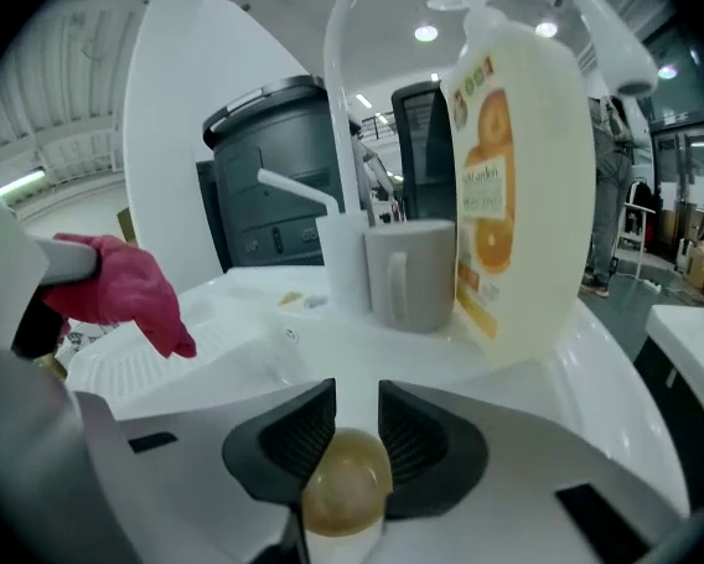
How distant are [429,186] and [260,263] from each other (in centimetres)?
68.0

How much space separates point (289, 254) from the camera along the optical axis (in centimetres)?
61.1

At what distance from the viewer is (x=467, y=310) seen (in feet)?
0.46

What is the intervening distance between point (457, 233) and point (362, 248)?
0.09 m

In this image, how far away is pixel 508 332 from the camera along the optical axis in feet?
0.33

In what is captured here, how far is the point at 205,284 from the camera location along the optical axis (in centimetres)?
43.0

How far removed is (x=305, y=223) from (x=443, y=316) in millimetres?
516

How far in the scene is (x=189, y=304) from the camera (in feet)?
1.18

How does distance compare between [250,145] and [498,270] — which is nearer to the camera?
[498,270]

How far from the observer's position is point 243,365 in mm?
273

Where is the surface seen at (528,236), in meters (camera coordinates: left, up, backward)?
(-0.094, 0.025, -0.076)

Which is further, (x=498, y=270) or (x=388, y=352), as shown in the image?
(x=388, y=352)

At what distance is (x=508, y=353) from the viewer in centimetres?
10.4

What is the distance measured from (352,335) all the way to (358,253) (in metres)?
0.09

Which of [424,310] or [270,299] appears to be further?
[270,299]

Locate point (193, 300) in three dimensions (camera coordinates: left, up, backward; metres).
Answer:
(0.376, -0.041, -0.370)

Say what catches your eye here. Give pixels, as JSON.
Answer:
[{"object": "bowl", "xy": [346, 484]}]

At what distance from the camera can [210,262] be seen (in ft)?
1.97
